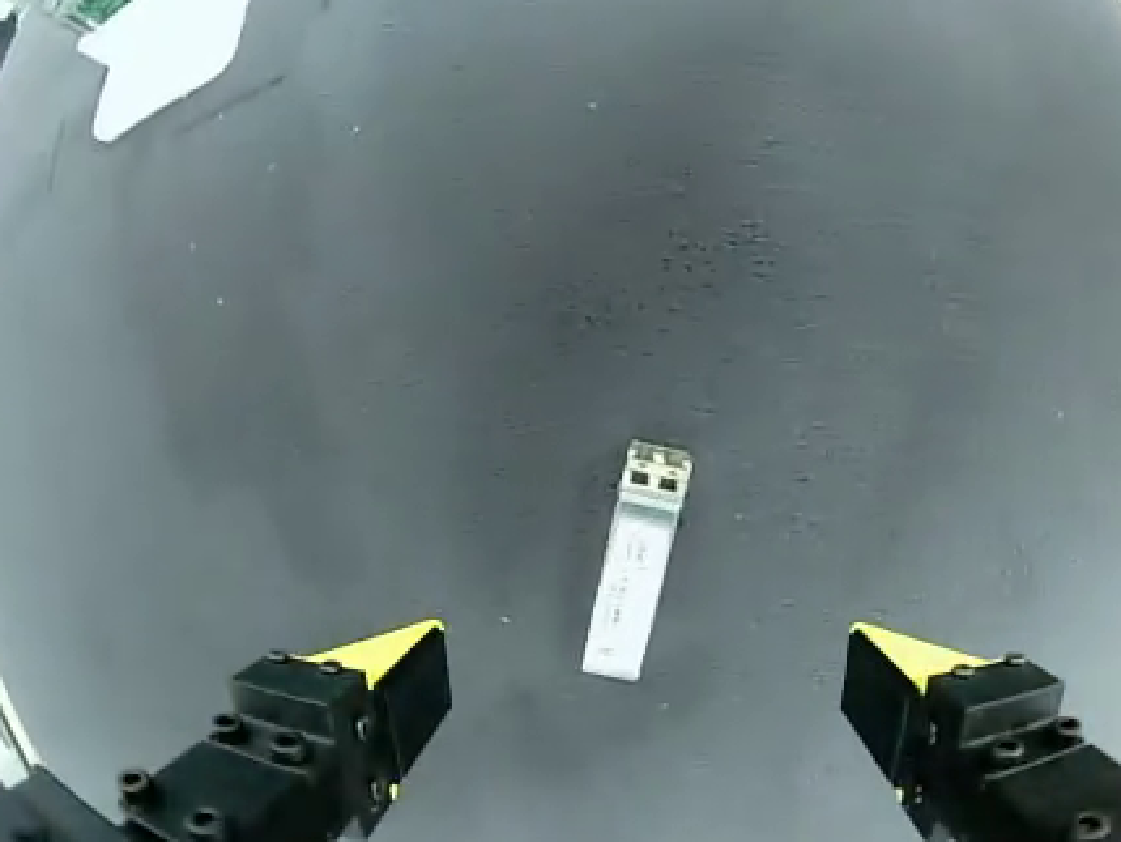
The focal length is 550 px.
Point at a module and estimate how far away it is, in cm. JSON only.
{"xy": [633, 566], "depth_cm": 11.6}
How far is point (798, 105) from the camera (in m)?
0.12
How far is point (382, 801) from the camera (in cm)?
7.0
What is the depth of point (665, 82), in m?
0.12
